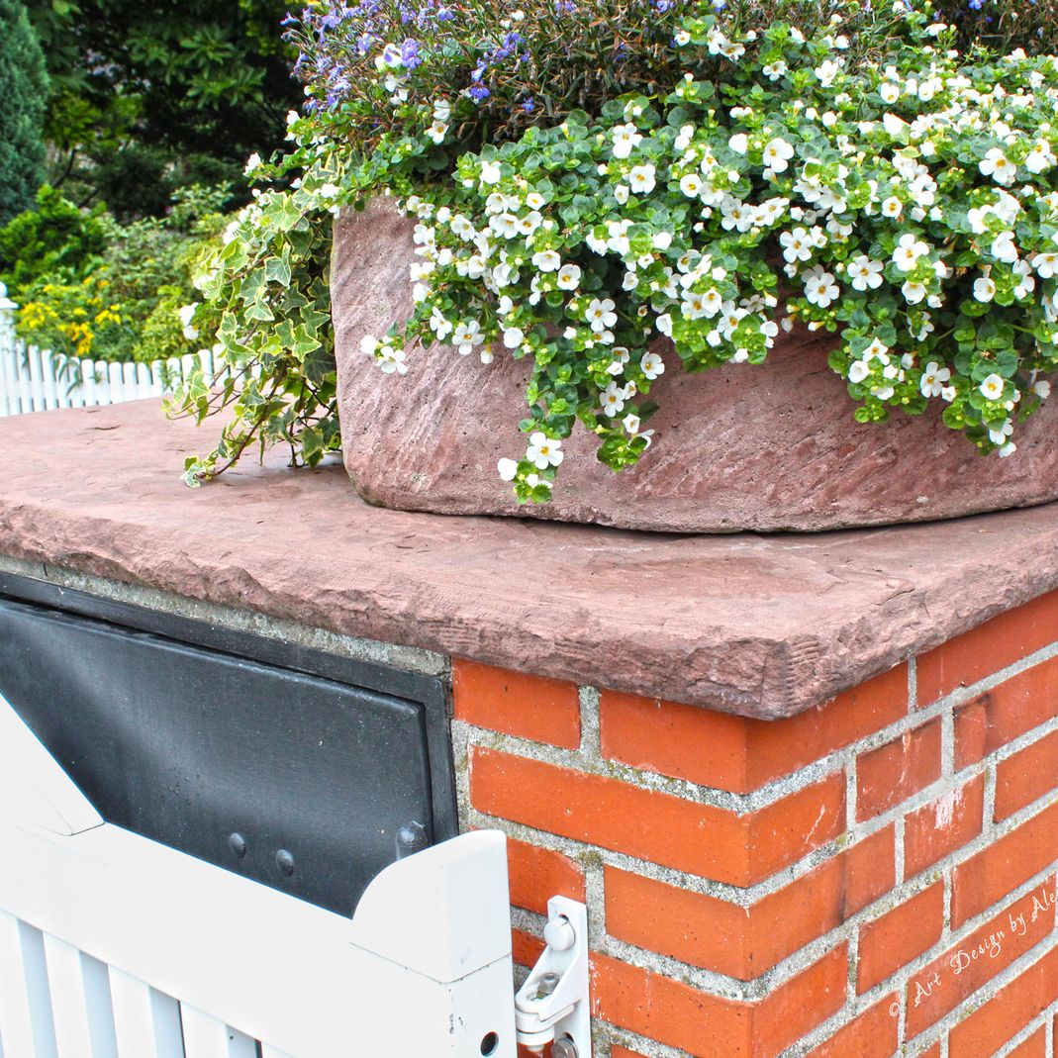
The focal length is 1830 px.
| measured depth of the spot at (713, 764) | 126 centimeters |
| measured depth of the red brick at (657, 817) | 130 centimeters |
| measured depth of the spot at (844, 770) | 133 centimeters |
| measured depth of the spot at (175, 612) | 161 centimeters |
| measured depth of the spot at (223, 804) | 161 centimeters |
